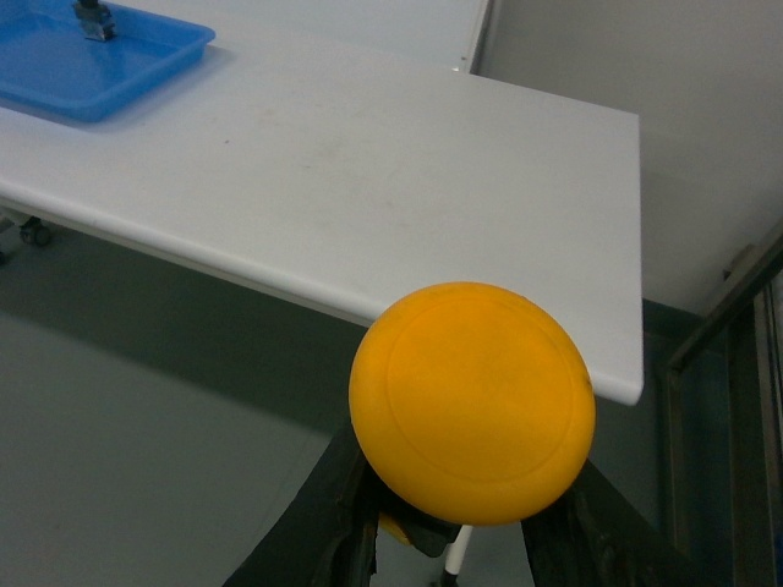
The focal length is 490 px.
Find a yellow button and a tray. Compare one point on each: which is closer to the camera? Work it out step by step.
Yellow button: pixel (474, 404), depth ≈ 7.0 cm
Tray: pixel (44, 29), depth ≈ 67.5 cm
Depths: 7.0 < 67.5
Answer: yellow button
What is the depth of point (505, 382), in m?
0.07
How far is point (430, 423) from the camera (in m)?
0.07
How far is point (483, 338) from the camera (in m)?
0.07
